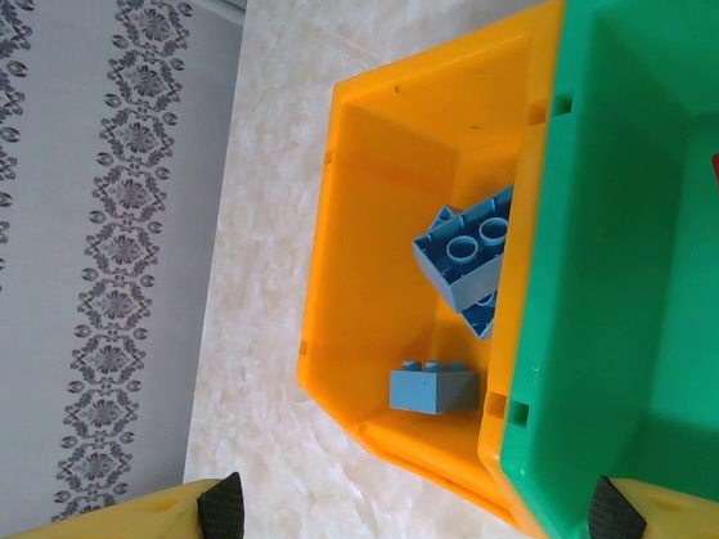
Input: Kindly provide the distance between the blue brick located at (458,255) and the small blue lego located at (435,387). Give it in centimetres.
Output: 6 centimetres
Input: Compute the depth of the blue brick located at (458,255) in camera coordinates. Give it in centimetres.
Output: 21 centimetres
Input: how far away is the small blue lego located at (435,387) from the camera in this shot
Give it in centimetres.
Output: 23 centimetres
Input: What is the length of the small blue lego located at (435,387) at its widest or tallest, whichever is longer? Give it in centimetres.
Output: 4 centimetres
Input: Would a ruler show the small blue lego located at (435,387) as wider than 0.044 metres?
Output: No
